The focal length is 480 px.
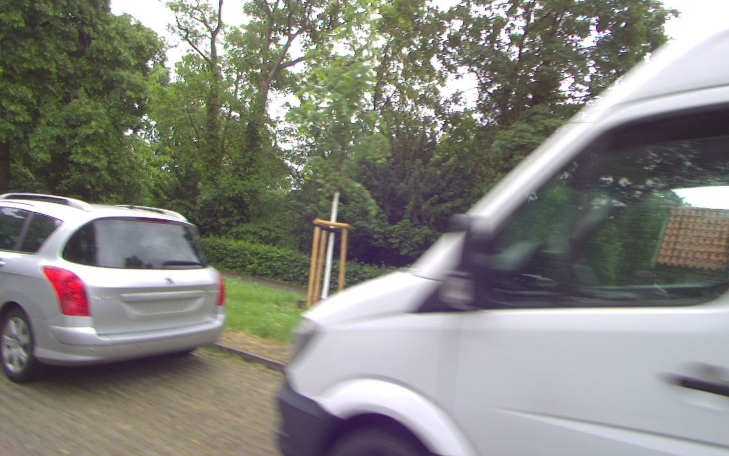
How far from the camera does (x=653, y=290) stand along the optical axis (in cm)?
156

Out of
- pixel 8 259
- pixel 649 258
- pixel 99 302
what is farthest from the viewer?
pixel 8 259

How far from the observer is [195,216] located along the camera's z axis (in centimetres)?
2450

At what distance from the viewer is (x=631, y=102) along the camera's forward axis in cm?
170

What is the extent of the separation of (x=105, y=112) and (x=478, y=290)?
59.4 feet

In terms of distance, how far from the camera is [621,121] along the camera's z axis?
170 centimetres

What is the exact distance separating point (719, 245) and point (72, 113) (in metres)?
18.3

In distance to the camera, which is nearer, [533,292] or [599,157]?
[599,157]

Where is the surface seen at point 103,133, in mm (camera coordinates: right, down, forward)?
(-8521, -2934, 16312)

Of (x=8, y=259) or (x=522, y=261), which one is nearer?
(x=522, y=261)

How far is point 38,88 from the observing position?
52.6ft

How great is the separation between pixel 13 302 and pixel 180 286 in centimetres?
130

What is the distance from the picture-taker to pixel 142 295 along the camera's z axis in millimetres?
4207

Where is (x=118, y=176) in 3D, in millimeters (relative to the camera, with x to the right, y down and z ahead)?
(-8436, -1660, 17056)

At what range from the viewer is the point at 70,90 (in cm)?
1717

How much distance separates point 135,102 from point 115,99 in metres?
0.61

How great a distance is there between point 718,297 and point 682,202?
1.03 ft

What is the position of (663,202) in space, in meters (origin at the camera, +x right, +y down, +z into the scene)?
(1.00, -0.08, 1.59)

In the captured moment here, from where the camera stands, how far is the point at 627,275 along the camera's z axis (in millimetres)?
1594

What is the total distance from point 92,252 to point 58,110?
1501cm

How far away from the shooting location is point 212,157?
2477 cm

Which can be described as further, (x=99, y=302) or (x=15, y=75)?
(x=15, y=75)

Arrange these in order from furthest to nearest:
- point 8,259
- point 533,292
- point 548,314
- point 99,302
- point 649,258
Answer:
point 8,259 → point 99,302 → point 533,292 → point 548,314 → point 649,258
